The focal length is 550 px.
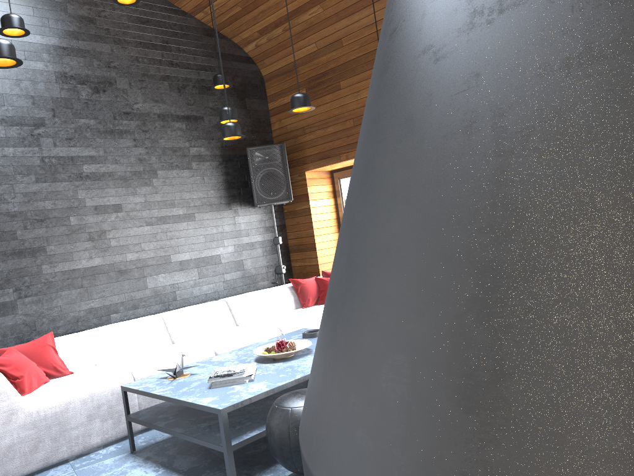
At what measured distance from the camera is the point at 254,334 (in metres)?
4.61

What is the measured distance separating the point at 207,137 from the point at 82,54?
1557mm

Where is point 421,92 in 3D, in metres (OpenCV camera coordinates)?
(0.12, -0.16, 0.62)

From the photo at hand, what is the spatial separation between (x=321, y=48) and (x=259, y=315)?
3.14m

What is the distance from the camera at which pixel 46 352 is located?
3985mm

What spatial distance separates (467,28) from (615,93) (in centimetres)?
18

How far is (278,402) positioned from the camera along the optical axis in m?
2.63

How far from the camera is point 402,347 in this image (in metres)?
0.56

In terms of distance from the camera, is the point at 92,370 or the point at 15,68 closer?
the point at 92,370

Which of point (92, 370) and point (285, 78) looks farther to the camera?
point (285, 78)

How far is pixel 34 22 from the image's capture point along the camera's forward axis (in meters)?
5.18

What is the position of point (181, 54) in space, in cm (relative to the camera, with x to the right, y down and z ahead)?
(-155, -208, 626)

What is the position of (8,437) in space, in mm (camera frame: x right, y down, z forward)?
(-1824, 1183, 3245)

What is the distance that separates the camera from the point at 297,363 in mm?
3401

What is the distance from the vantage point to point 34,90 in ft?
16.8

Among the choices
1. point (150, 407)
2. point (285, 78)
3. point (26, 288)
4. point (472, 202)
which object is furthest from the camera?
point (285, 78)

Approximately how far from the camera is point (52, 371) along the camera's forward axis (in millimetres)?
3960

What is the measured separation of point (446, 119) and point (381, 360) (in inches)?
10.3

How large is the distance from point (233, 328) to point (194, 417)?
1831 millimetres

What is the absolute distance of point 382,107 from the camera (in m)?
0.71

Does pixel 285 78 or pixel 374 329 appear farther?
pixel 285 78

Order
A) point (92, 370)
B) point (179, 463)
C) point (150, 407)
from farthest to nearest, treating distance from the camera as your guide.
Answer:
point (92, 370) > point (150, 407) > point (179, 463)

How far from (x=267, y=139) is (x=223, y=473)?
479 centimetres
